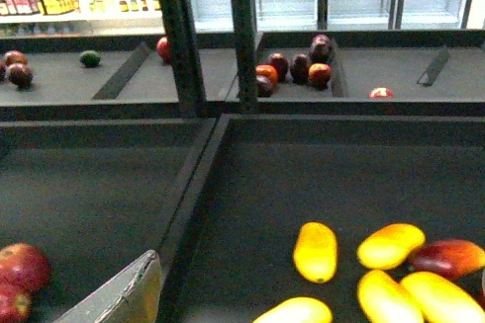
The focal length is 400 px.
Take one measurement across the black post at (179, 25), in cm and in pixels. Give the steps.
Real span ≈ 5.9 cm
Endpoints: (165, 28), (193, 23)
Apparent span = √((193 - 165)² + (28 - 23)²) = 28 px
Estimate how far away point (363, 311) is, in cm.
55.8
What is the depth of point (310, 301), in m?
0.536
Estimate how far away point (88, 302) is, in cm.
7.7
